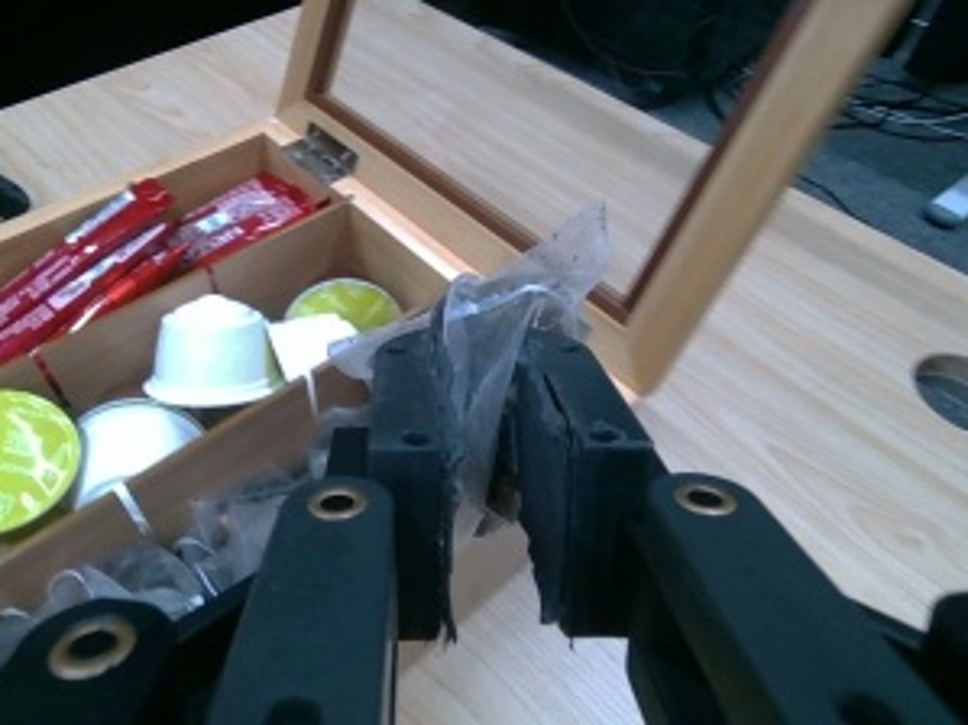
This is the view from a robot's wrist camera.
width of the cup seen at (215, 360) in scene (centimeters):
4.1
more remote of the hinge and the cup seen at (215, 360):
hinge
